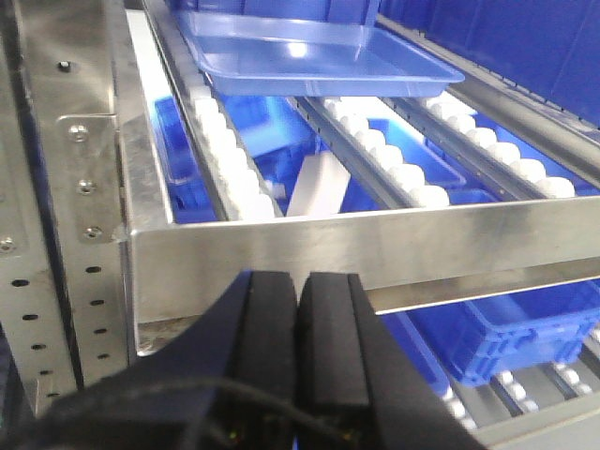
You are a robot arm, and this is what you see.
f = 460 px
Between pixel (426,68) and pixel (220,406), the one that comes first in depth is pixel (220,406).
Measured from the camera, the closer of pixel (415,123) and pixel (276,433) is pixel (276,433).
From where the picture was taken, pixel (592,75) is about 57.9 centimeters away.
The depth of pixel (409,201) is 38.8 centimeters.
The distance from the camera to pixel (514,47) is 68.4 centimeters.
Measured in 3D, the distance from pixel (220,406) to pixel (409,201) is 34.2 centimeters.
